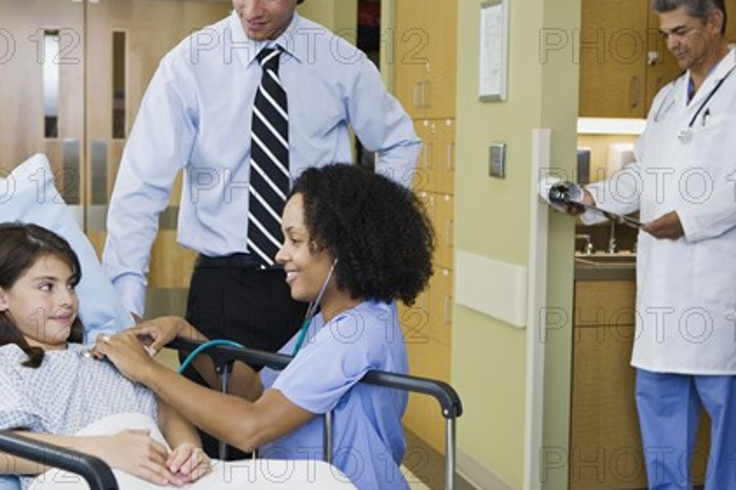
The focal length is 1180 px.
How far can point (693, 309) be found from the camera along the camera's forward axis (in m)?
3.56

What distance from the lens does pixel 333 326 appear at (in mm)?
2081

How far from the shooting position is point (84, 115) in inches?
246

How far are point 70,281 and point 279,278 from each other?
455mm

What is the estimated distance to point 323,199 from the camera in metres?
2.13

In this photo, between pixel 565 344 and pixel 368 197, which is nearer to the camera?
pixel 368 197

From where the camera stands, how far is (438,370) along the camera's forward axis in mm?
4832

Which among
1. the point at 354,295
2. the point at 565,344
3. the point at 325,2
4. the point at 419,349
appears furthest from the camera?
the point at 325,2

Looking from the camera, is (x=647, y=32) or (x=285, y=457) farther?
(x=647, y=32)

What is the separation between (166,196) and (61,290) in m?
0.38

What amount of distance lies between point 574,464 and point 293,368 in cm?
209

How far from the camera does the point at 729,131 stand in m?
3.49

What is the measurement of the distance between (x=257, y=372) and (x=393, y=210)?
22.7 inches

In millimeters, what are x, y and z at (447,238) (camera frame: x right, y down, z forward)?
(315, -28, 4689)

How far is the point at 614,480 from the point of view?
398 cm

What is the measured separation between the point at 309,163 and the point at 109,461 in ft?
3.00

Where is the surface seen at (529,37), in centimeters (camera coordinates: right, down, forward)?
(52, -67, 379)

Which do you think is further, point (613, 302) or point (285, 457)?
point (613, 302)

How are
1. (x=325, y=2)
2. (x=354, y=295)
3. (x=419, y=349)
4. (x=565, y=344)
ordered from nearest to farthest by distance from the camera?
1. (x=354, y=295)
2. (x=565, y=344)
3. (x=419, y=349)
4. (x=325, y=2)

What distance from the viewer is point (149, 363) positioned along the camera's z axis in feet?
6.71

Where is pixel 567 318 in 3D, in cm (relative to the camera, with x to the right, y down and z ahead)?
(65, 24, 383)

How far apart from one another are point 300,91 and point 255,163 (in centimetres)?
19

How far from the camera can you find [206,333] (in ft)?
8.35
